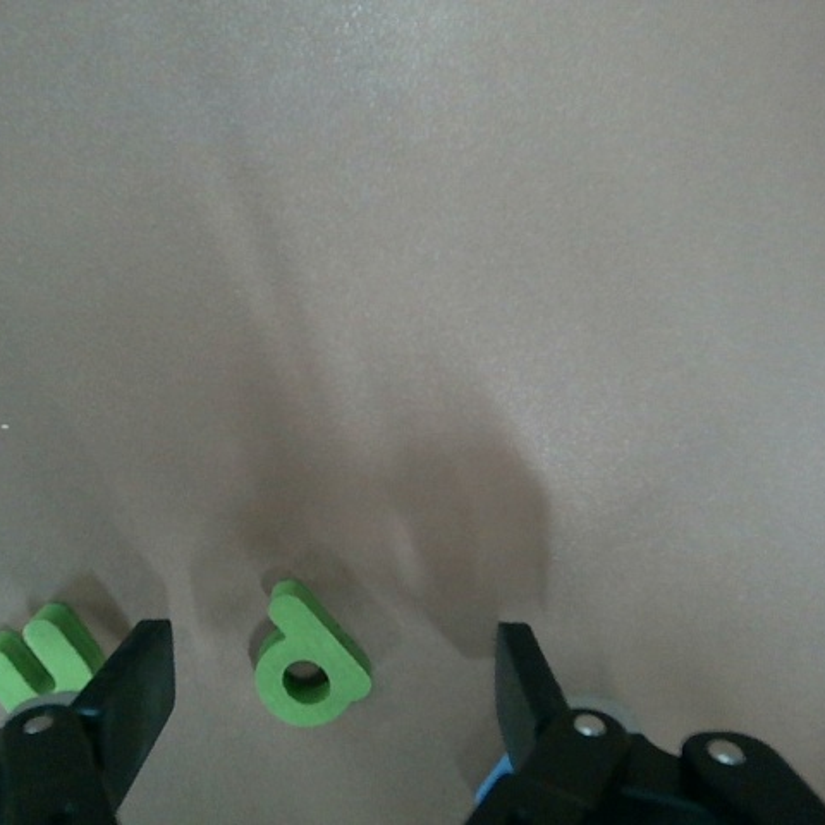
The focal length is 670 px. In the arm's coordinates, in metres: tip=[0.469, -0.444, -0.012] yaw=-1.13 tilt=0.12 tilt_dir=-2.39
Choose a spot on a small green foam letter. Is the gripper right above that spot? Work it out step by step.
Small green foam letter: at (308, 662)
Going straight down, the gripper lands at: (333, 671)
Offset right in the picture ~ -0.006 m
Offset up in the picture ~ 0.004 m
Picture right, in the arm's axes = (cos(yaw), sin(yaw)) = (cos(-1.13), sin(-1.13)) = (0.427, -0.904)
Picture up, in the arm's axes = (-sin(yaw), cos(yaw)) = (0.904, 0.427)
Move = offset right * picture right + offset up * picture up = -0.006 * (0.427, -0.904) + 0.004 * (0.904, 0.427) = (0.001, 0.007) m
New position = tip + move = (0.469, -0.444) + (0.001, 0.007) = (0.470, -0.437) m
Distance to move = sqrt(0.001**2 + 0.007**2) = 0.007 m
Lined up (within 0.02 m)? 0.007 < 0.02, so yes
